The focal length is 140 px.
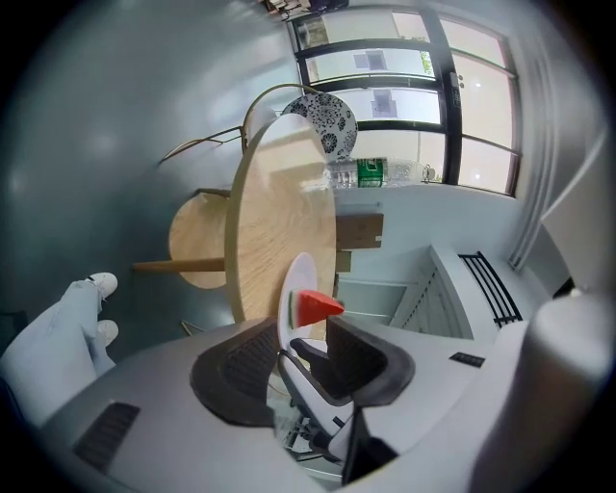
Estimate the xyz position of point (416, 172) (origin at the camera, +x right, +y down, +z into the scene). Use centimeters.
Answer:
(30.4, -20.2, 31.5)

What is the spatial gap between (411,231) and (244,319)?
9.750 ft

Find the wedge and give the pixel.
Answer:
[313,306]

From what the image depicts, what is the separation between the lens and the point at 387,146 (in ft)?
6.668

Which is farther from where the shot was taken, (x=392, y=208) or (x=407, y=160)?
(x=392, y=208)

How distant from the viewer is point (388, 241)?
100.10 inches

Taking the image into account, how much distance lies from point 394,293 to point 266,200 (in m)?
3.940

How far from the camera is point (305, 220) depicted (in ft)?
0.792

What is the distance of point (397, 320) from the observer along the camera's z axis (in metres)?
3.531

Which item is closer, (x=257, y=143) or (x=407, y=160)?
(x=257, y=143)

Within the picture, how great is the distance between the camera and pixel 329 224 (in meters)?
0.473

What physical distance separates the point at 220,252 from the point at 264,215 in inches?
20.47

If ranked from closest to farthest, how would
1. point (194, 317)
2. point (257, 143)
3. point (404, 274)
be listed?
point (257, 143)
point (194, 317)
point (404, 274)

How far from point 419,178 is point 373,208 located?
225.0 cm

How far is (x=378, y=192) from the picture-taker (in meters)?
2.196

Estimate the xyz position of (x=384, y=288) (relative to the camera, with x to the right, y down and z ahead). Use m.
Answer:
(1.909, 1.008, 3.166)

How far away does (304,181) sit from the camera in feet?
0.774

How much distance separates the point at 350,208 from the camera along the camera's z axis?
2.474 m
